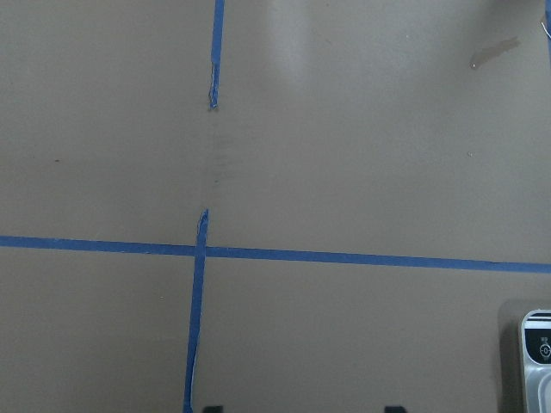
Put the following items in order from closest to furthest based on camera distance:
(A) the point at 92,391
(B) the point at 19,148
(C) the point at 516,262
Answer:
1. (A) the point at 92,391
2. (B) the point at 19,148
3. (C) the point at 516,262

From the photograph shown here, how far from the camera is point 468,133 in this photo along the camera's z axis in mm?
443

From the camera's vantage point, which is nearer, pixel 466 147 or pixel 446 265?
pixel 446 265

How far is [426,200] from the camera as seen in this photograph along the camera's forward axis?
0.423 metres

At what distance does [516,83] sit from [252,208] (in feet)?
1.117

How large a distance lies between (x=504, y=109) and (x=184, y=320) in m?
0.414

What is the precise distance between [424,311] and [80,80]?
1.368 feet

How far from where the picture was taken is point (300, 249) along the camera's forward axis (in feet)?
1.307

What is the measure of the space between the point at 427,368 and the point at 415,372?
1.3 centimetres

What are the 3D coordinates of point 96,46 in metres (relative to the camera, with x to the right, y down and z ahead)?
(-0.185, -0.168, 0.413)

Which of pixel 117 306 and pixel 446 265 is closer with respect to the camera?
pixel 117 306

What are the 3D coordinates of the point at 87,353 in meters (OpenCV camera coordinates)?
(-0.169, 0.130, 0.359)

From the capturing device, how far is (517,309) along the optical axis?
0.412 m

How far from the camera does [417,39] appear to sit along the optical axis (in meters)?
0.458

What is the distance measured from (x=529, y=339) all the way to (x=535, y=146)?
21.2cm

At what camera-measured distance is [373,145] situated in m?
0.427

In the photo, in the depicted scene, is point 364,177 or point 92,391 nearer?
point 92,391

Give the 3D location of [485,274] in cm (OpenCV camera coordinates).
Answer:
(21.7, 6.8, 41.5)

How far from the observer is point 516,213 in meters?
0.432

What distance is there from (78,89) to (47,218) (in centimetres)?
13.3

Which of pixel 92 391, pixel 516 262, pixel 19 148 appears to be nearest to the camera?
pixel 92 391

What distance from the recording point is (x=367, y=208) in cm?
41.4

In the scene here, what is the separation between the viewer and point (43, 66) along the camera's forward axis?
0.402 meters
